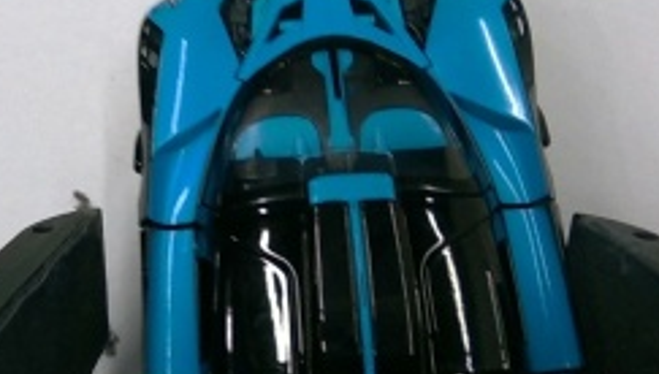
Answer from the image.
- point (80, 285) depth value: 7.8 centimeters.
- farthest of the blue toy car seen at (351, 239) and point (532, 155): Point (532, 155).
- point (177, 82) depth value: 9.7 centimeters.
- measured depth of point (494, 261): 8.8 centimeters.
